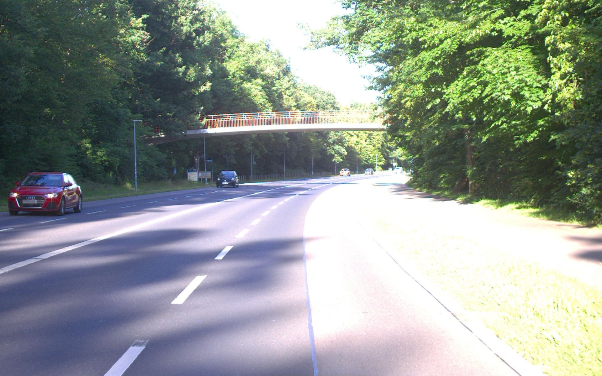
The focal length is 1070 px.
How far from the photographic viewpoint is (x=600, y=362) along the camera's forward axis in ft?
27.6

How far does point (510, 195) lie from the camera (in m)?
45.1

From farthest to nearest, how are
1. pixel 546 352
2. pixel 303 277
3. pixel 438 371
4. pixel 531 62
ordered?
pixel 531 62 → pixel 303 277 → pixel 546 352 → pixel 438 371

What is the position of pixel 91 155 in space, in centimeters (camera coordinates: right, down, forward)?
(-1525, -211, 7906)

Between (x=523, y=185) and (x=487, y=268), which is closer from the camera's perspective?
(x=487, y=268)

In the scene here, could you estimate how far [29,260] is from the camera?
57.2 feet

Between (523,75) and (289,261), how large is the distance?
12860 millimetres

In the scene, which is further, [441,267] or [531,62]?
[531,62]

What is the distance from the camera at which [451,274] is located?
15709mm

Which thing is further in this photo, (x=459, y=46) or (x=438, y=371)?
(x=459, y=46)

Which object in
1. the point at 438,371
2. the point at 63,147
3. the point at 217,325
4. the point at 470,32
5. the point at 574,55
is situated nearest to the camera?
the point at 438,371

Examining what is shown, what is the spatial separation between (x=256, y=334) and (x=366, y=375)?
2084 mm

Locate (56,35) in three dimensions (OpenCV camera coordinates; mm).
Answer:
(-12523, -7648, 55482)

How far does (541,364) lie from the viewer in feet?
28.2

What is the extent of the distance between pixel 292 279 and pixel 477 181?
43368 millimetres

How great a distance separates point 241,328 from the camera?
10440 millimetres

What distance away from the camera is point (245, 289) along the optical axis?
13723mm

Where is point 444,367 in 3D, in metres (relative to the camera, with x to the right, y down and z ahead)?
(1.16, 1.46, 8.62)

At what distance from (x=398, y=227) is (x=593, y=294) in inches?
566

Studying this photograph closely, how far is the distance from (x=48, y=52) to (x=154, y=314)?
146ft

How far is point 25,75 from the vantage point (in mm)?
44116

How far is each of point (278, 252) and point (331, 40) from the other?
192ft

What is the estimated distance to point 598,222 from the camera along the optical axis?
86.4ft
